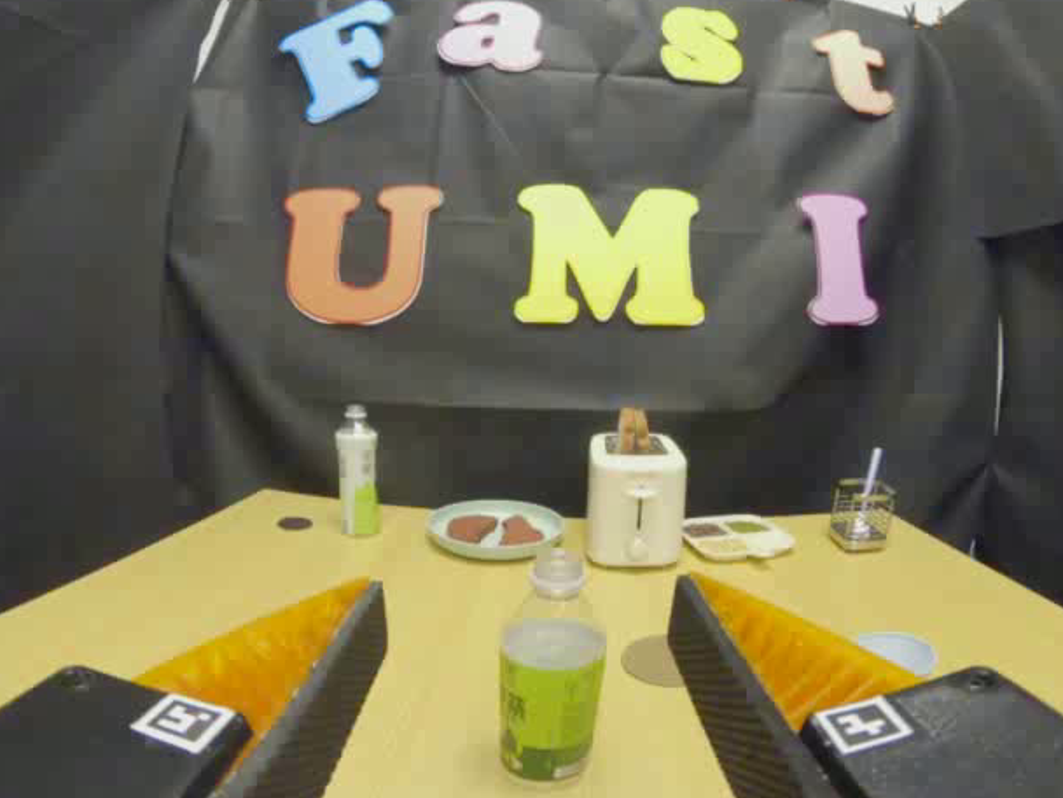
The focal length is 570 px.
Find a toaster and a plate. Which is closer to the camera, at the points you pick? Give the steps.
Toaster: at (637, 499), depth ≈ 68.2 cm
Plate: at (495, 529), depth ≈ 80.7 cm
Compare the depths: 68.2 < 80.7
Answer: toaster
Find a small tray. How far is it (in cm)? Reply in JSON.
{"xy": [736, 538], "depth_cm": 74.6}
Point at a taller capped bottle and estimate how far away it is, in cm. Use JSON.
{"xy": [357, 471], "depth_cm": 76.3}
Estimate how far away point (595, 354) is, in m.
1.001
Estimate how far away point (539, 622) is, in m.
0.267
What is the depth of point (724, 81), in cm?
103.9
